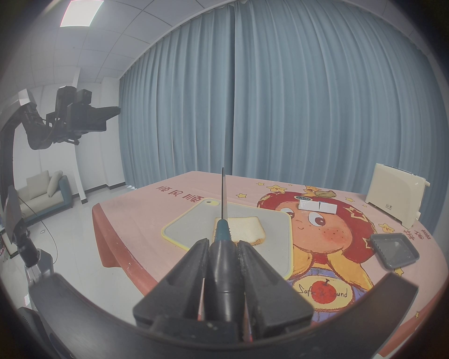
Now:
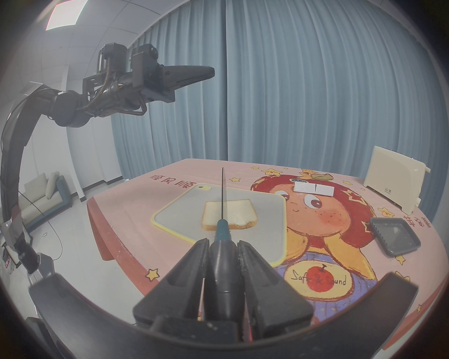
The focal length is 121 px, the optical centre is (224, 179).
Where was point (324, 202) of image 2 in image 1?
[327, 220]
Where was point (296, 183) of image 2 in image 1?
[300, 200]
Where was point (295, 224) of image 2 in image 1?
[300, 242]
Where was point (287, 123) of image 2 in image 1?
[291, 140]
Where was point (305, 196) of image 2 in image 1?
[309, 214]
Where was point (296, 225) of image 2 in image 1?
[301, 242]
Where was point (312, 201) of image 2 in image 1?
[316, 219]
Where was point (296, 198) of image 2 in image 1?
[301, 215]
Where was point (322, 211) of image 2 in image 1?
[326, 229]
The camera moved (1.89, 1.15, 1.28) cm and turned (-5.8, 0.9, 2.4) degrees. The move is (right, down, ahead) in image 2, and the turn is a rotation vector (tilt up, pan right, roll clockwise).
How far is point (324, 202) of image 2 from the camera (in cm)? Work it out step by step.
Same point in image 1: (327, 220)
Lens distortion: too large to triangulate
Depth by eye ~ 25.0 cm
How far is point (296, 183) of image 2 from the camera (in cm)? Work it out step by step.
Same point in image 1: (300, 200)
Lens distortion: too large to triangulate
Depth by eye ~ 30.8 cm
